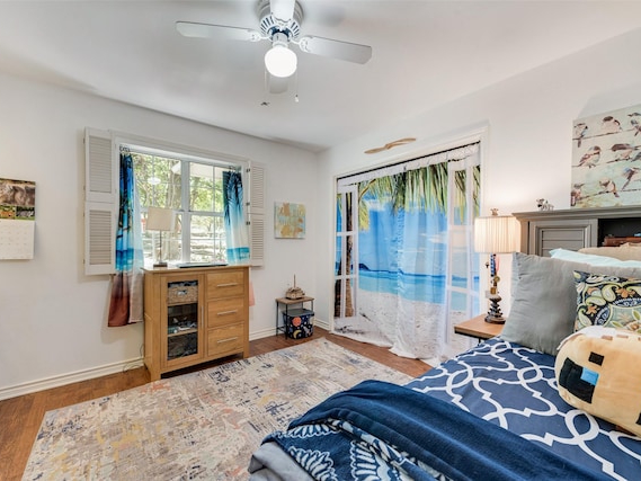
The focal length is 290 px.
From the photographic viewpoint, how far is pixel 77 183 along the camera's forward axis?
8.38 feet

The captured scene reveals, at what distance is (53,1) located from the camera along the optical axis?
1.58m

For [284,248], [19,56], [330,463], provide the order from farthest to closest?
[284,248]
[19,56]
[330,463]

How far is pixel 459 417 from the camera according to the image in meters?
0.78

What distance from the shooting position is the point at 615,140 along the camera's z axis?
1745mm

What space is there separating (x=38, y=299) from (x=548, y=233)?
153 inches

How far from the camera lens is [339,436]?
2.68 feet

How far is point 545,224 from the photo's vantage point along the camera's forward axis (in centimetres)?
192

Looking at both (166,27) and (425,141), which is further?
(425,141)

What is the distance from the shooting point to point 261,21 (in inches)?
62.1

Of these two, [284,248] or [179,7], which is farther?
[284,248]

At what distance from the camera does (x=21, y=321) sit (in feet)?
7.70

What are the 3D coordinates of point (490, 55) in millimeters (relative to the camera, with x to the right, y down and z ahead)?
(1169, -1268, 1964)

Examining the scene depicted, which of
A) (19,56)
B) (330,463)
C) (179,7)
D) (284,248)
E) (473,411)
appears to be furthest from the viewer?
(284,248)

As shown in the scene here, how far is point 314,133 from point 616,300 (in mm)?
3022

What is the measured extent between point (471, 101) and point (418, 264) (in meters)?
1.55

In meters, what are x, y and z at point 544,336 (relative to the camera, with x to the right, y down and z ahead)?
(1.01, 0.43, 1.28)

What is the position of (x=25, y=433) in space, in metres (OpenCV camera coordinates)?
(-1.87, 1.22, 1.86)

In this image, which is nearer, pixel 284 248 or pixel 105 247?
pixel 105 247

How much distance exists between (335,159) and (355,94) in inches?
55.4

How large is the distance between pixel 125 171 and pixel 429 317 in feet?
10.6

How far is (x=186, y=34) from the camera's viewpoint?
4.95 ft

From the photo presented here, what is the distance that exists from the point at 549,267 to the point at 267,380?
2.20m
